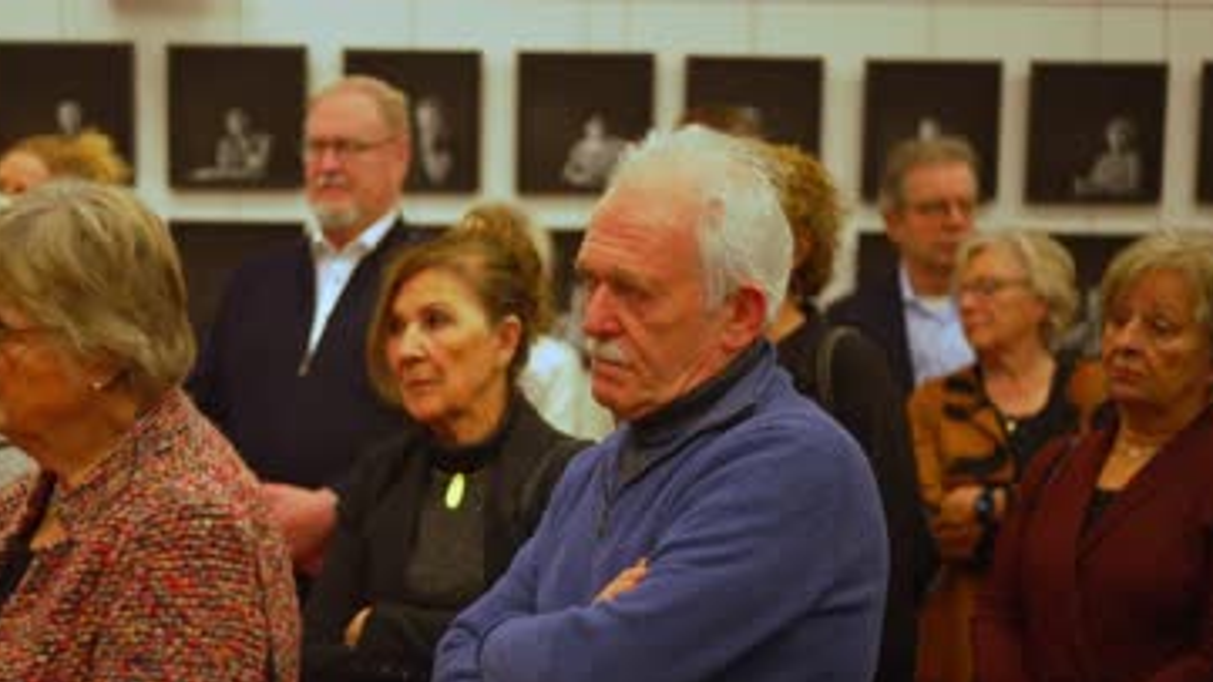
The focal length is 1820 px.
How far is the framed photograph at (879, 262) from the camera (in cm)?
560.9
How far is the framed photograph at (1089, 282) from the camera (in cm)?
559.4
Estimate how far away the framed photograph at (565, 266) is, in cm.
555.5
